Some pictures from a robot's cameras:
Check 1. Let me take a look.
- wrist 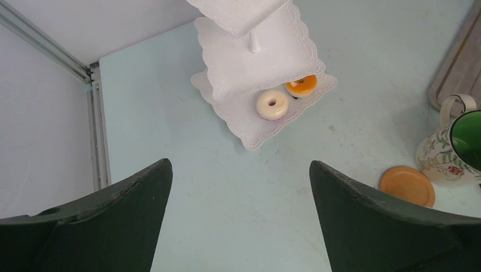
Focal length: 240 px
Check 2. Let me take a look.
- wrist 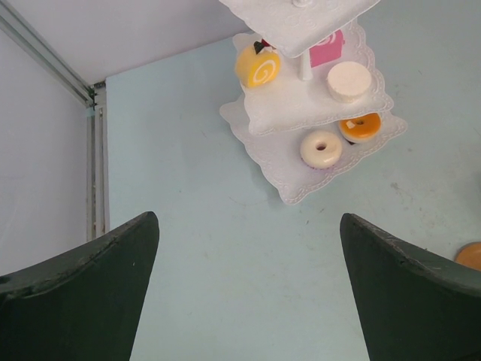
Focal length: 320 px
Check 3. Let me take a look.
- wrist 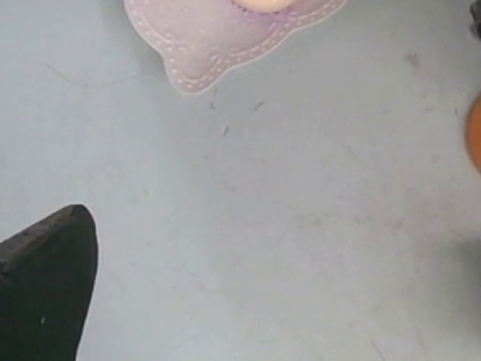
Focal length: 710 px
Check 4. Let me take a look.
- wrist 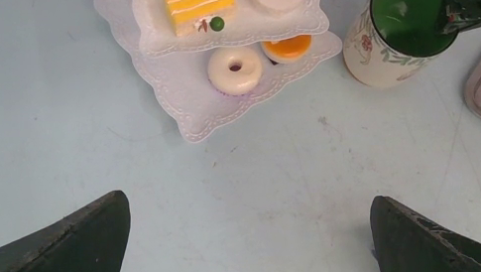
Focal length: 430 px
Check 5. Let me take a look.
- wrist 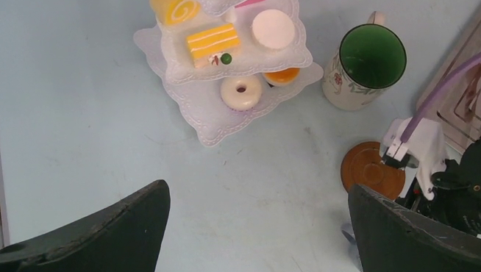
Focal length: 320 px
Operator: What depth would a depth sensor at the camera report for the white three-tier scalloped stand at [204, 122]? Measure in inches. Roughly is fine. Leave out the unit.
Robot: 21
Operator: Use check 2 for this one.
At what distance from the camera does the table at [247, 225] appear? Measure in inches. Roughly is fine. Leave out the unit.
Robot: 21
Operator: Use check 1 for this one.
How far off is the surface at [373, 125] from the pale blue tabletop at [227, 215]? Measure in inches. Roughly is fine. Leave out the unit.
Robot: 14
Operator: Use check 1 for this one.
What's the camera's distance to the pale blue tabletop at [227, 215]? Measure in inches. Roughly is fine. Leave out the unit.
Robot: 19
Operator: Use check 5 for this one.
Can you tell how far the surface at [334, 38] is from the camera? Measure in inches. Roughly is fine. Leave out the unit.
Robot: 23
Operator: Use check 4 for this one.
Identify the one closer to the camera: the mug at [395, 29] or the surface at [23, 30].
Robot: mug at [395, 29]
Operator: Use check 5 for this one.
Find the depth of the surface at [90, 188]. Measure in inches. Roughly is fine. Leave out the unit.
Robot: 20
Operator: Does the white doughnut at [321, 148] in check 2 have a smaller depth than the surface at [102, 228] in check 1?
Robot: No.
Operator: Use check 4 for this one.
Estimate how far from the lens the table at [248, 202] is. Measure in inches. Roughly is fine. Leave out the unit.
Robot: 21
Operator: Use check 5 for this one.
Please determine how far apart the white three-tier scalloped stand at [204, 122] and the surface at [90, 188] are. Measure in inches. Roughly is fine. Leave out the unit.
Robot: 8
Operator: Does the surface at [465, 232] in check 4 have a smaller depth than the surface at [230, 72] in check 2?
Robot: Yes.
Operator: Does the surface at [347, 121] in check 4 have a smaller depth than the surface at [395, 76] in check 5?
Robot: No.
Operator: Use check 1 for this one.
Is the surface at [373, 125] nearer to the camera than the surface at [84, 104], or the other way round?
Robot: surface at [373, 125]
